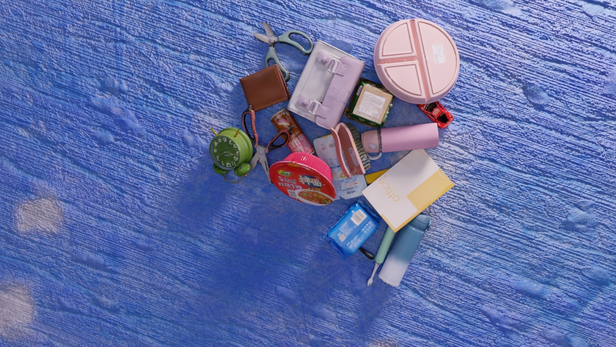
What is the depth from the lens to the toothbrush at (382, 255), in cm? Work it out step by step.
Edges: (392, 229), (368, 285)
Physical size across the view ~ 17.5 cm
Size in the image = sqrt((392 - 368)**2 + (285 - 229)**2) = 61 px
Focal length ~ 440 px
Depth = focal length * physical size / size in the image = 440 * 17.5 / 61 = 126.2 cm
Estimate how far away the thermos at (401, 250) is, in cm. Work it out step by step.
Edges: (422, 213), (385, 283)
Physical size across the view ~ 21.9 cm
Size in the image = sqrt((422 - 385)**2 + (283 - 213)**2) = 79 px
Depth = focal length * physical size / size in the image = 440 * 21.9 / 79 = 122.0 cm
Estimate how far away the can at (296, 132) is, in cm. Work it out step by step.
Edges: (281, 110), (310, 154)
Physical size across the view ~ 14.5 cm
Size in the image = sqrt((310 - 281)**2 + (154 - 110)**2) = 53 px
Depth = focal length * physical size / size in the image = 440 * 14.5 / 53 = 120.4 cm
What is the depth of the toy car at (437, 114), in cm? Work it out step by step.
Edges: (419, 104), (444, 128)
Physical size across the view ~ 9.3 cm
Size in the image = sqrt((444 - 419)**2 + (128 - 104)**2) = 35 px
Depth = focal length * physical size / size in the image = 440 * 9.3 / 35 = 116.9 cm
